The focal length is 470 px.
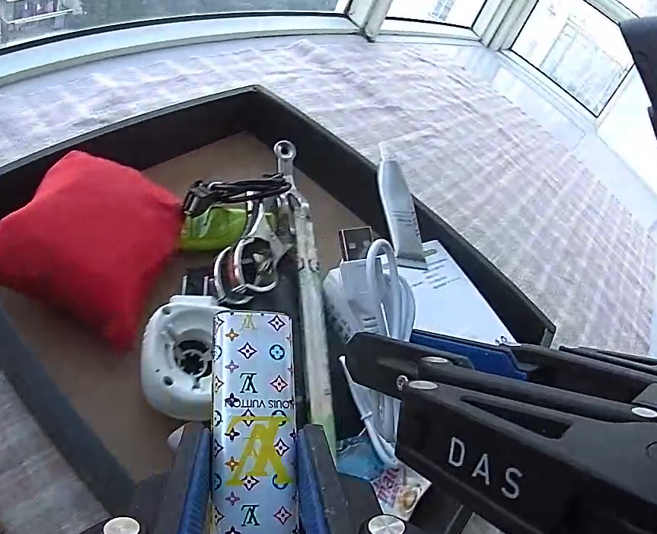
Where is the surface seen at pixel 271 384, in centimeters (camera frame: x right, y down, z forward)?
(-1.5, 3.1, 12.1)

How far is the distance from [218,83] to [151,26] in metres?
0.141

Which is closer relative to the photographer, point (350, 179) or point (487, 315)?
point (487, 315)

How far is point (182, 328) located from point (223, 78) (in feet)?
1.276

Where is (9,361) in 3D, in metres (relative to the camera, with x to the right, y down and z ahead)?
(-0.149, 0.042, 0.180)

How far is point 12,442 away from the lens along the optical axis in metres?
0.191

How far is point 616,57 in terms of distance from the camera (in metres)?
1.134

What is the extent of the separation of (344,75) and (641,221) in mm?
731

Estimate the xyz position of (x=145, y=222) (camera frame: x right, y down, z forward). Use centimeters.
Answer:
(-11.0, -2.9, 27.0)

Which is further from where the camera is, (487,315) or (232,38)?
(232,38)

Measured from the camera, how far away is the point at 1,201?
254mm

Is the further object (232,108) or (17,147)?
(232,108)

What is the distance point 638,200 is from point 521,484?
118.1 centimetres

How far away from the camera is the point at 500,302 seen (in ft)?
1.205

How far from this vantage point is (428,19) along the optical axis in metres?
1.056

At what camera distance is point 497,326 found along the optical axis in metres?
0.339

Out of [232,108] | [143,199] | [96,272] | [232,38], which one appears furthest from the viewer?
[232,38]

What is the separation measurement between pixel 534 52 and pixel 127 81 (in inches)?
51.73

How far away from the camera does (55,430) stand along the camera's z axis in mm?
184

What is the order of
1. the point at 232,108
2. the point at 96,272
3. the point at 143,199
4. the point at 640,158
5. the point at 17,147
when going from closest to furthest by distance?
the point at 96,272
the point at 143,199
the point at 17,147
the point at 232,108
the point at 640,158

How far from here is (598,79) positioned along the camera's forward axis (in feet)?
3.941

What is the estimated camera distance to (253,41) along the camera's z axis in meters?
0.620

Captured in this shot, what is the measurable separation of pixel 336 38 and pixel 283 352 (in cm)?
76.2
